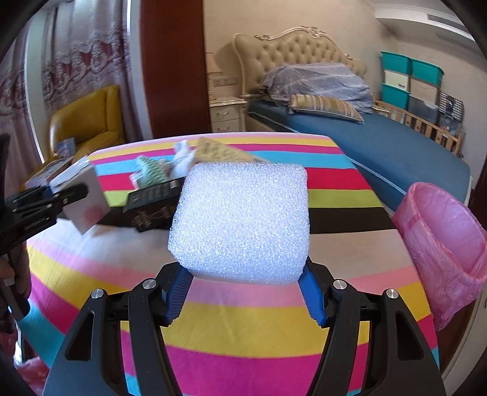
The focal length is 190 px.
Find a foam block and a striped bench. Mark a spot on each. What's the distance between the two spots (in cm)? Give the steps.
Foam block: at (240, 222), depth ≈ 8.5 cm
Striped bench: at (273, 320), depth ≈ 13.2 cm
Difference across the image ≈ 9.2 cm
Depth difference = 13.2 − 8.5 = 4.7 cm
Distance = √(difference across the image² + depth difference²) = √(9.2² + 4.7²) = 10.3 cm
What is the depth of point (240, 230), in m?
0.083
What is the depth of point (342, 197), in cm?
25.1
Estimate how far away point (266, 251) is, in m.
0.078
